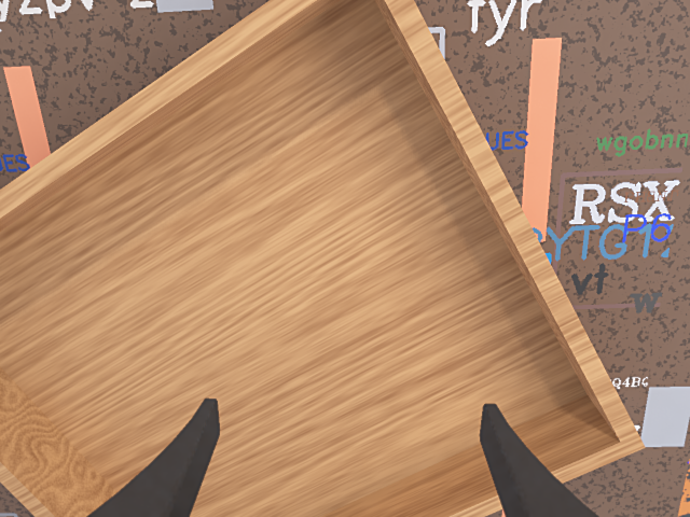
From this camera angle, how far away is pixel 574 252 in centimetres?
22.9

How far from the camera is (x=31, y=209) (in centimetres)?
22.3

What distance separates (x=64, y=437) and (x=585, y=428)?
24.7 centimetres

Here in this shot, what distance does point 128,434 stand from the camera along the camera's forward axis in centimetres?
26.4

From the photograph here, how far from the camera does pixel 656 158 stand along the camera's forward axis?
215mm

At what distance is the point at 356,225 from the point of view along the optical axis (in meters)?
0.23

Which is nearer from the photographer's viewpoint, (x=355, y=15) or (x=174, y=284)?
(x=355, y=15)

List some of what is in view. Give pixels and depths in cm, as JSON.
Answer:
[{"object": "tray", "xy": [289, 287], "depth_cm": 23.5}]

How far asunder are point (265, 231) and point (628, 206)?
15.2cm

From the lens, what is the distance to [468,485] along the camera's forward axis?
24.2cm

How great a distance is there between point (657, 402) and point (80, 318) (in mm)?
273

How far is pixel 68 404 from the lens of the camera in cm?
25.9

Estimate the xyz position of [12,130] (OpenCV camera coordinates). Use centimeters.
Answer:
(-13.6, -5.2, 21.8)

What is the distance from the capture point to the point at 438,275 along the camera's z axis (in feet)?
0.76

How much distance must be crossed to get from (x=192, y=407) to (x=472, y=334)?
138 mm

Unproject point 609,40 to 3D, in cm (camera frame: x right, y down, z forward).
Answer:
(10.0, -8.2, 20.1)

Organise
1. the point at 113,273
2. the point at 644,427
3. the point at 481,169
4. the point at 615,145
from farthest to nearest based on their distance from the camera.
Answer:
1. the point at 644,427
2. the point at 113,273
3. the point at 615,145
4. the point at 481,169

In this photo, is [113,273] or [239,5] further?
[113,273]
